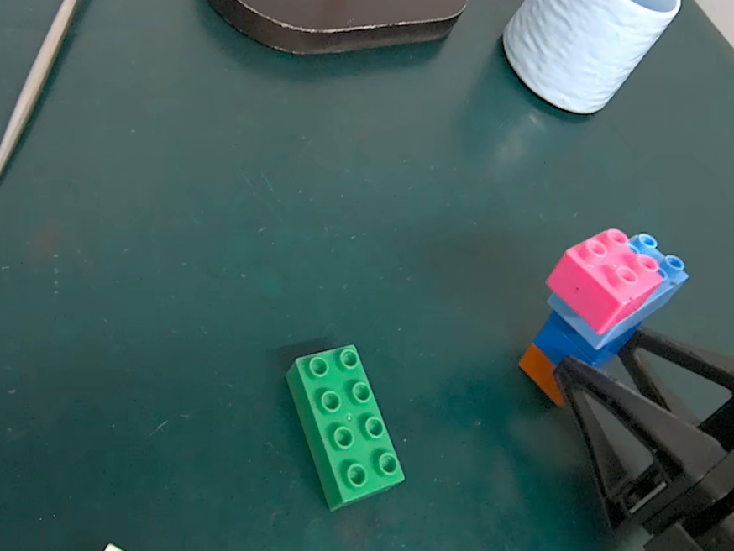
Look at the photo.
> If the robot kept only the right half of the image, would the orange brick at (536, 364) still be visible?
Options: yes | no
yes
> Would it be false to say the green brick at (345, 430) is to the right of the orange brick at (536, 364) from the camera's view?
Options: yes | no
yes
